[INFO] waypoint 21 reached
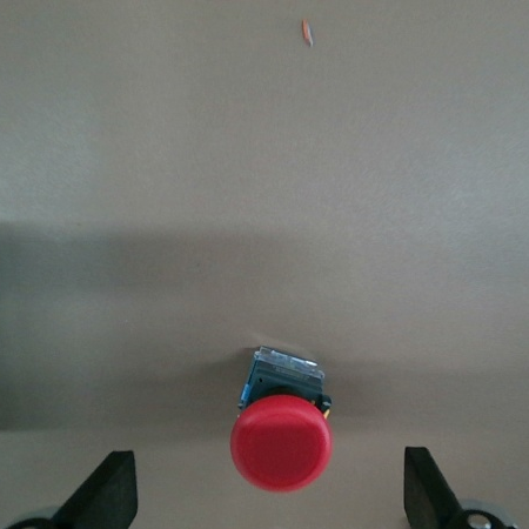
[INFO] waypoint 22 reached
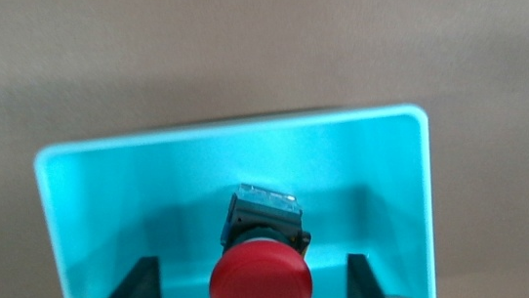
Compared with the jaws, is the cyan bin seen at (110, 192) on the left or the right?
left
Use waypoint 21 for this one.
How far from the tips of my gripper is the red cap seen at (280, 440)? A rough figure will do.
1cm
